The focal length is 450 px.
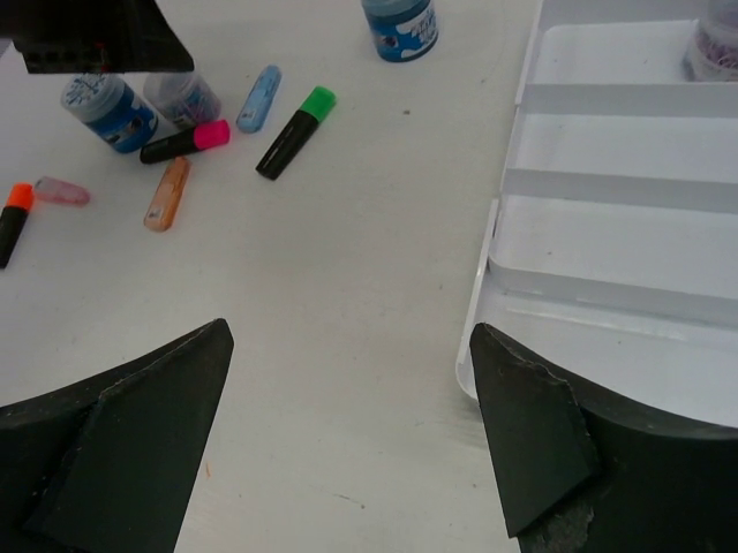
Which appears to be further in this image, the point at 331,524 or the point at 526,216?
the point at 526,216

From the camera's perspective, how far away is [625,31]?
1.244 feet

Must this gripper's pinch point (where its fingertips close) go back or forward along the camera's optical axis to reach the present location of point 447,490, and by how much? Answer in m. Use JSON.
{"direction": "forward", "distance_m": 0.129}

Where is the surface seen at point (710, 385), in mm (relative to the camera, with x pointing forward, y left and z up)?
(259, -198, -59)

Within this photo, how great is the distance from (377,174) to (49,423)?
35.3cm

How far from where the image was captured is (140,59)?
33.4cm

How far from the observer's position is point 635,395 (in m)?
0.268

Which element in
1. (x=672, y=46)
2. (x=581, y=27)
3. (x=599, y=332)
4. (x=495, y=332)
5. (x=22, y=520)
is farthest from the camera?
(x=581, y=27)

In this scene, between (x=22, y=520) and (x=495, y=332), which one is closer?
(x=22, y=520)

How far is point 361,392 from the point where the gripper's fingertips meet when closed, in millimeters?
182

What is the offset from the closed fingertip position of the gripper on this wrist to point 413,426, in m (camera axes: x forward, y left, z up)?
(0.151, -0.036, -0.079)

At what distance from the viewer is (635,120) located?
0.342 meters

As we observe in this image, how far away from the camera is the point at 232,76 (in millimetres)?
516

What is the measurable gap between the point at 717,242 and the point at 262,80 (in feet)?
1.417

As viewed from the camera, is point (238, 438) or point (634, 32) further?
point (634, 32)

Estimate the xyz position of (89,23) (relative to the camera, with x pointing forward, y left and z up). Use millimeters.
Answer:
(322, 202, 187)

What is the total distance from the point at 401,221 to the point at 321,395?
0.497ft

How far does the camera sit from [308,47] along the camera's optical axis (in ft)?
1.632

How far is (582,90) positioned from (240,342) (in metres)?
0.331

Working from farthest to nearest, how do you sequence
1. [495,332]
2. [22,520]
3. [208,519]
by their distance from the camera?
[208,519], [495,332], [22,520]

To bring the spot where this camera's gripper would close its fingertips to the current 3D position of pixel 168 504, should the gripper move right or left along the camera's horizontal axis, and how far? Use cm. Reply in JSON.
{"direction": "left", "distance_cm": 4.1}

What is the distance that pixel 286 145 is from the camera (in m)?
0.425

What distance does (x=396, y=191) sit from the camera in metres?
0.383

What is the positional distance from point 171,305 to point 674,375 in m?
0.386

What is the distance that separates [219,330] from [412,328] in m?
0.205

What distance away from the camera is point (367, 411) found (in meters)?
0.314

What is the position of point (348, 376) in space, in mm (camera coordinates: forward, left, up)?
(329, 15, -68)
